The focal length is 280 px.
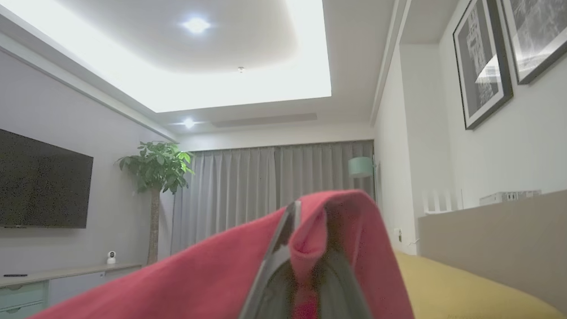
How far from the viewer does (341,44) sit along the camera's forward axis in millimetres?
2490

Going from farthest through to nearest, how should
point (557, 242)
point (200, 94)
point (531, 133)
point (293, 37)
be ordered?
point (200, 94), point (293, 37), point (531, 133), point (557, 242)

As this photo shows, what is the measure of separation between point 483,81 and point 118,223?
11.885ft

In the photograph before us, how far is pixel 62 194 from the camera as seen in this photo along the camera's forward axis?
2570 mm

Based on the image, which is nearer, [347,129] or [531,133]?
[531,133]

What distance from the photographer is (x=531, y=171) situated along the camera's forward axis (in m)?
0.98

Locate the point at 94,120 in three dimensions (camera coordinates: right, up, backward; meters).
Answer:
(-2.015, 0.413, -3.130)

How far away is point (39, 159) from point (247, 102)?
2.12 metres

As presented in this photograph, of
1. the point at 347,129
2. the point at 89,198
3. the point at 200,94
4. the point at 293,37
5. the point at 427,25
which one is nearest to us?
the point at 427,25

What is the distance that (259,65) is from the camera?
2925 millimetres

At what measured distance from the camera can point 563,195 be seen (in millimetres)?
529

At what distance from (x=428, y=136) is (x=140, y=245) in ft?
11.41

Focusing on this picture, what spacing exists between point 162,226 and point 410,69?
3.60 m

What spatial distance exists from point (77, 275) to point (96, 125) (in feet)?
5.26

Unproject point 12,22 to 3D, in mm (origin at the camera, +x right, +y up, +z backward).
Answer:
(-2082, 1047, -2264)

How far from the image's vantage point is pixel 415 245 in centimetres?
173.3

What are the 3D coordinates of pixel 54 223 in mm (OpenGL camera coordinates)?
(-1991, -553, -2456)

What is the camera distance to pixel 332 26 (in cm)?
230.4

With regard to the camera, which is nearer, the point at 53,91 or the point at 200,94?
the point at 53,91

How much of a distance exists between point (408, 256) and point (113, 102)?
3.44m

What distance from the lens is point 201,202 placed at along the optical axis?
4.21 metres

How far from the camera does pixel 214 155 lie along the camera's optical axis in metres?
4.36
